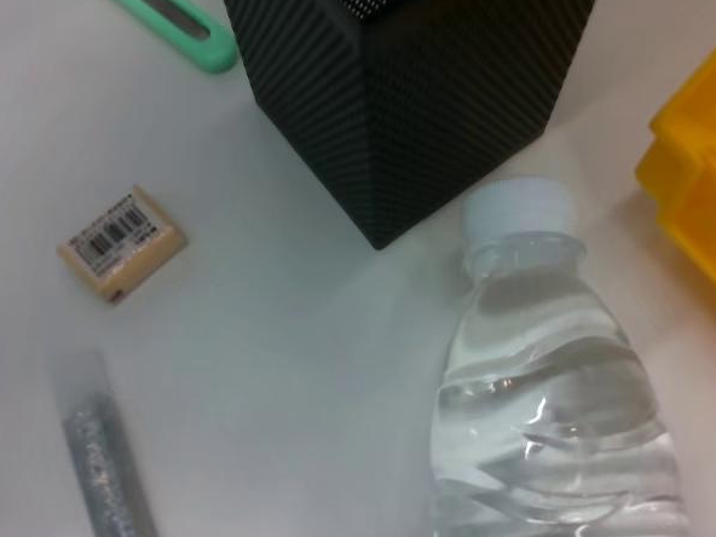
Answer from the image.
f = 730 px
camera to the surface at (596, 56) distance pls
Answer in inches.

10 in

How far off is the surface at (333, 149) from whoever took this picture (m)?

0.20 m

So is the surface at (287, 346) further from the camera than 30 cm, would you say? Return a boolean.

False

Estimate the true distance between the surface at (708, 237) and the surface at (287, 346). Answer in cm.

12 cm

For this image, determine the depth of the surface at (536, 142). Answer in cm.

25 cm

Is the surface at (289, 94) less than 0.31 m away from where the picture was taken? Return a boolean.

True

